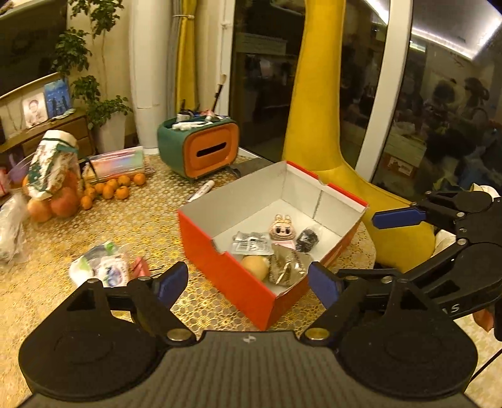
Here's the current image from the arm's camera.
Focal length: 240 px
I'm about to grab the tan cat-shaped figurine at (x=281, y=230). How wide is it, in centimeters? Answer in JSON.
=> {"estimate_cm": 4.6}
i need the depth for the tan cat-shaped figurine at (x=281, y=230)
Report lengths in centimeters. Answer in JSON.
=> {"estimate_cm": 45.7}
